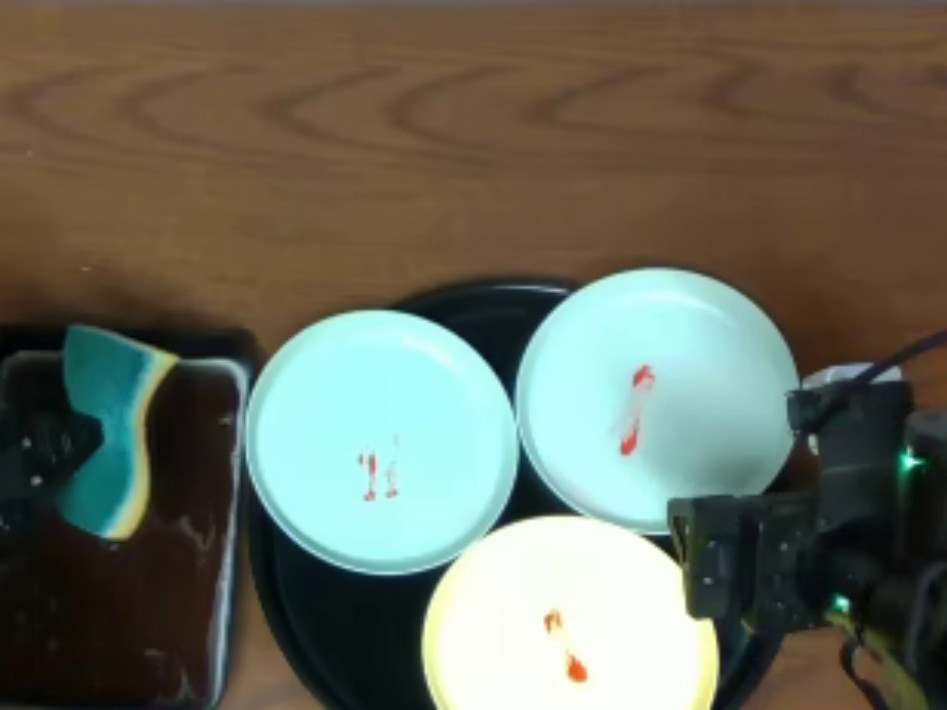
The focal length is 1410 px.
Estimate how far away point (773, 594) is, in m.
0.698
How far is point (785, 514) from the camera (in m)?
0.685
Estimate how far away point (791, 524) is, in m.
0.687
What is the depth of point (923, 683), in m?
0.558
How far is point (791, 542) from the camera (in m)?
0.691
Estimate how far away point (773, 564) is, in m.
0.692
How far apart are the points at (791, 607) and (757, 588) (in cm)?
2.3
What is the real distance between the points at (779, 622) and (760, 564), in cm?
3.6
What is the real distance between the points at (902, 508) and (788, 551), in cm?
9.1
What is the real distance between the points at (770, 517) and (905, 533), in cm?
8.5
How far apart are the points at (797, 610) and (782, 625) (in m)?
0.011
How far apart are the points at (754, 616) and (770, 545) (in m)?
0.038
